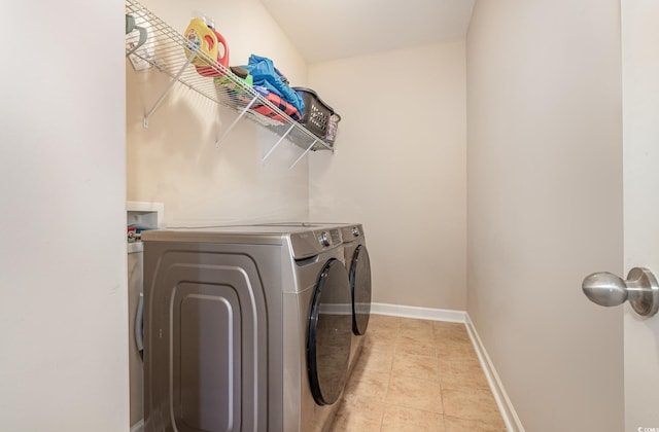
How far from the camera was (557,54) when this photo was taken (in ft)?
2.88

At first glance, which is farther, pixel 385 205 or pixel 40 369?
pixel 385 205

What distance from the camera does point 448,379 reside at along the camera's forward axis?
66.0 inches

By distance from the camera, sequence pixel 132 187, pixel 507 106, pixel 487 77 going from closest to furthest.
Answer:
pixel 132 187, pixel 507 106, pixel 487 77

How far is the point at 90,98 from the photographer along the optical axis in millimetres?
521

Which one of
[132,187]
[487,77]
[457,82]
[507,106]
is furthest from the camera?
[457,82]

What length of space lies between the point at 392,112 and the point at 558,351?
243 centimetres

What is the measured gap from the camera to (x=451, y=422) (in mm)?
1333

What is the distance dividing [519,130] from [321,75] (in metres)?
2.38

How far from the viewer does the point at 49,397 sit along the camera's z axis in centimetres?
47

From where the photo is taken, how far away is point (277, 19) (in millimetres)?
2311

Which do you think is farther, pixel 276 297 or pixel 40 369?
pixel 276 297

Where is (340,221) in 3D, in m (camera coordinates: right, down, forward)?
(0.12, 0.06, 2.95)

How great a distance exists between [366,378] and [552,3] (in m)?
2.01

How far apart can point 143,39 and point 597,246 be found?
166cm

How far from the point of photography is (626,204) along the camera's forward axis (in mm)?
440

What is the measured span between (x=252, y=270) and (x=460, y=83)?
8.83 ft

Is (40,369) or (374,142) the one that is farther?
(374,142)

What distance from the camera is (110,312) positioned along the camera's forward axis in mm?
563

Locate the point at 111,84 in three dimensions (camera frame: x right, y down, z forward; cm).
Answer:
(-47, -28, 56)

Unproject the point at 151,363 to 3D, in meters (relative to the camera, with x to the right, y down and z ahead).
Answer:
(-0.72, 0.60, 1.06)

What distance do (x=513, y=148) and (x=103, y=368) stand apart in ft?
5.48

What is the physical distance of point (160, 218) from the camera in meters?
1.24
